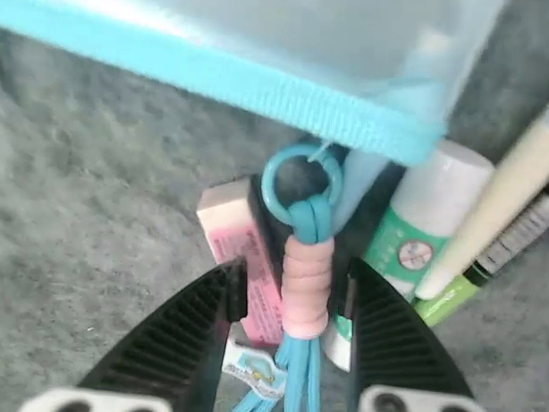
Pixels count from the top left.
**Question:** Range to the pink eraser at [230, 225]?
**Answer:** 128 millimetres.

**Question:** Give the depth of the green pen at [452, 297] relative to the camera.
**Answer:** Looks like 143 millimetres.

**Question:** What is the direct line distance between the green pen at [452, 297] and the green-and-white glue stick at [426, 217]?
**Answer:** I'd say 39 millimetres.

